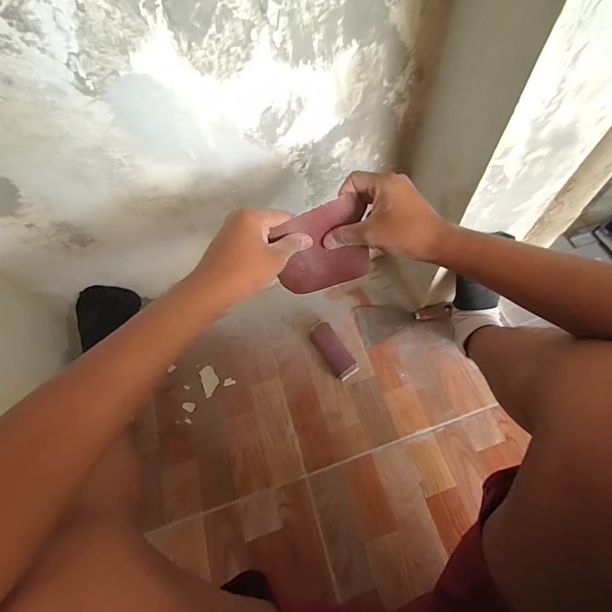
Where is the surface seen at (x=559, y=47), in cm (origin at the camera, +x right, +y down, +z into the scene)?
(21.2, -21.6, 26.4)

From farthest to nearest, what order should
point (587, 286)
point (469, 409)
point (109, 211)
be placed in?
1. point (469, 409)
2. point (109, 211)
3. point (587, 286)

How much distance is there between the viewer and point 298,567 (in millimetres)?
542

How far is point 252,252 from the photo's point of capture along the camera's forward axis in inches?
12.44

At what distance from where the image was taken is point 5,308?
0.50 m

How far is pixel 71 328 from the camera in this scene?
0.64 meters

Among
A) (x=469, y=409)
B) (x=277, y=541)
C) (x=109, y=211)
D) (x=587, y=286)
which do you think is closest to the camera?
(x=587, y=286)

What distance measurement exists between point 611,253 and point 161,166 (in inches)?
37.54

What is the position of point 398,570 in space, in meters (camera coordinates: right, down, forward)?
(0.142, 0.396, 0.527)

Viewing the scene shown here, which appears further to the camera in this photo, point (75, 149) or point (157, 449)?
point (157, 449)

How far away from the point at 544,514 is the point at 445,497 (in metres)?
0.37

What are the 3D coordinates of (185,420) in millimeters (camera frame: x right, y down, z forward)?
(-213, 205, 649)

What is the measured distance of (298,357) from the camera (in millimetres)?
688

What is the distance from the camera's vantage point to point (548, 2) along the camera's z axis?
24.5 cm

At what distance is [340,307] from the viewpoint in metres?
0.72

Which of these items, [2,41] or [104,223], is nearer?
[2,41]

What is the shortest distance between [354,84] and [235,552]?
685 mm

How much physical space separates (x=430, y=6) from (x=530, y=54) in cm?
13.8

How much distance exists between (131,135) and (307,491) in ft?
1.85

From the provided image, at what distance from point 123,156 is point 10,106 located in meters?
0.10

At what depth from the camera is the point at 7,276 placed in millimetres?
517

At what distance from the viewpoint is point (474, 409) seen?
62.1 centimetres

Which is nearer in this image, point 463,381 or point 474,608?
point 474,608
